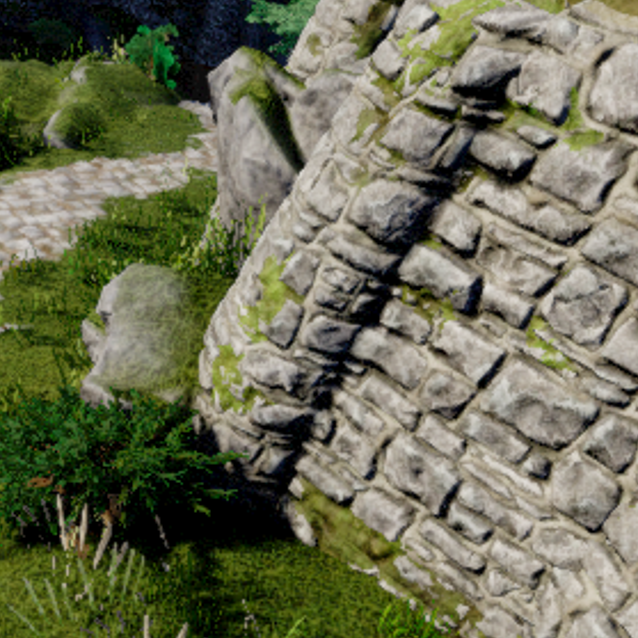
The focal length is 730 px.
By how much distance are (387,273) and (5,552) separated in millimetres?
3839

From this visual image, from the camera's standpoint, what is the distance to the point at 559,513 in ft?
18.0

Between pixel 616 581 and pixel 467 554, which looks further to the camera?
pixel 467 554

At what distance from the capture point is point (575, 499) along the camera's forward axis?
5.37 meters

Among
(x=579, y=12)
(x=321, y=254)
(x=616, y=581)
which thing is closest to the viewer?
(x=616, y=581)

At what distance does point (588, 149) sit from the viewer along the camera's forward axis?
5.20 meters

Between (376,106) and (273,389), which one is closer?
(376,106)

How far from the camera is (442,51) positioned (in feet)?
18.2

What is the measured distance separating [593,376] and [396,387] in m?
1.56

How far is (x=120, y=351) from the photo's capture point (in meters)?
7.13

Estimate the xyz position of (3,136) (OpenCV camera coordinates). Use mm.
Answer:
(-6750, -3727, 16012)

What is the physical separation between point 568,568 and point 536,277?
7.13ft

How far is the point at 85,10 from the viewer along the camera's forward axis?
30657 mm

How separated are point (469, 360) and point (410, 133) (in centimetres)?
171

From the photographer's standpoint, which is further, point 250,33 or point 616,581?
point 250,33

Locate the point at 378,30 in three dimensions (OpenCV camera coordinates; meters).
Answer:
(0.63, -3.21, 9.41)

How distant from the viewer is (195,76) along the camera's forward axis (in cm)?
2688

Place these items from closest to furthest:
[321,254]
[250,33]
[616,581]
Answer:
[616,581] < [321,254] < [250,33]

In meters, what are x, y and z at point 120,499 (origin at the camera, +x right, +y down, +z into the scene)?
(-1.60, 1.46, 5.59)

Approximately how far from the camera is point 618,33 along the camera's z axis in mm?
5402

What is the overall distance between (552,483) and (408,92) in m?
3.02

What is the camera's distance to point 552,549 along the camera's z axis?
18.0 feet

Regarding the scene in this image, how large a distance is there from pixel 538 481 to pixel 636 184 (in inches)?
84.5
